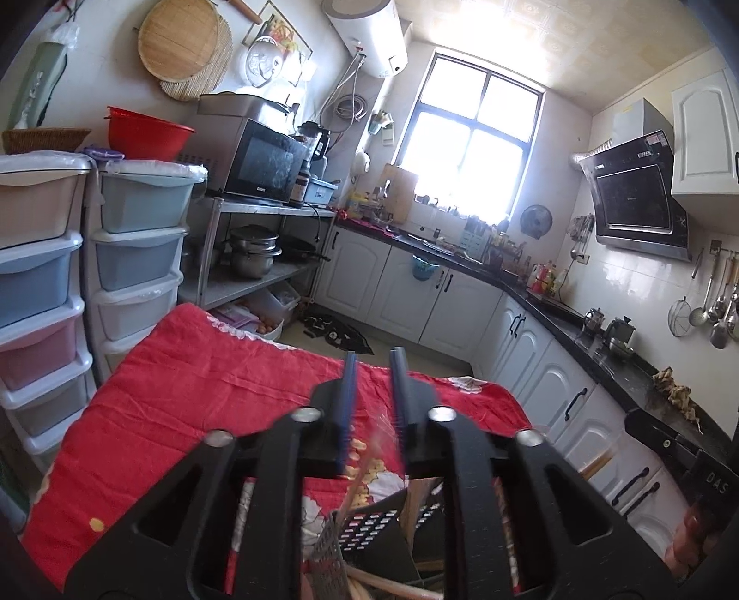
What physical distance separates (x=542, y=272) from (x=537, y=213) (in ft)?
1.956

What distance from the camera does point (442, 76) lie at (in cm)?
207.3

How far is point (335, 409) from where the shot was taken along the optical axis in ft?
0.262

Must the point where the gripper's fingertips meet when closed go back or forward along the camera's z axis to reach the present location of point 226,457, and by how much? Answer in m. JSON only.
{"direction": "back", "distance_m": 0.074}

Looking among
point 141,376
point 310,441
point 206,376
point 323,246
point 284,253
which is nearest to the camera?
point 310,441

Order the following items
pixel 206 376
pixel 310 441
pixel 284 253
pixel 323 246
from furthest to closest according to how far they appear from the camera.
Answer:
pixel 323 246
pixel 284 253
pixel 206 376
pixel 310 441

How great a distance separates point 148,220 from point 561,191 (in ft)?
9.075

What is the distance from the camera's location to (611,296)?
1244 mm

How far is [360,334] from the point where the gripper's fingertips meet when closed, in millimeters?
1898

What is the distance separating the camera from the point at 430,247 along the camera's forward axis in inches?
76.42

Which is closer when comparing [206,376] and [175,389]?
[175,389]

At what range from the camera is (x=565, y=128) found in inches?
72.35

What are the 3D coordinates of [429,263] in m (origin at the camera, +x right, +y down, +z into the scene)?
(0.377, -0.192, 1.744)

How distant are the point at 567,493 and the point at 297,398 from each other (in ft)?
1.415

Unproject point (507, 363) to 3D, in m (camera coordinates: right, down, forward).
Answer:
(0.732, 0.363, 1.345)

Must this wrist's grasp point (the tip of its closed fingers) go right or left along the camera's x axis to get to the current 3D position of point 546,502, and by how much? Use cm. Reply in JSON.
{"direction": "right", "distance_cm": 3.9}

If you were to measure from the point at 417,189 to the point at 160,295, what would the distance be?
215.1 centimetres

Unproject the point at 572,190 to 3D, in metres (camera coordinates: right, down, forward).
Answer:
(1.822, -0.925, 1.938)

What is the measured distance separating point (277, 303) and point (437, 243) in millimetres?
1318

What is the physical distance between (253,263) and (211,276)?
0.198 m

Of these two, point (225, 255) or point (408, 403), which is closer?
point (408, 403)

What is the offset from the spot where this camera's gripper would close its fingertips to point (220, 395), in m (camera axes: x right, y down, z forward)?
(-0.219, 0.114, 0.231)

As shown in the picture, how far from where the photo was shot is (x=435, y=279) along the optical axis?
6.035 feet

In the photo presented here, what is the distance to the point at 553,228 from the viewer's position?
2.041 meters

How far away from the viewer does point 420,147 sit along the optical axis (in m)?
2.259

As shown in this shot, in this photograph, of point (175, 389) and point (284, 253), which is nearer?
point (175, 389)

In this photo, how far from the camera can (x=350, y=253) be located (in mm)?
1916
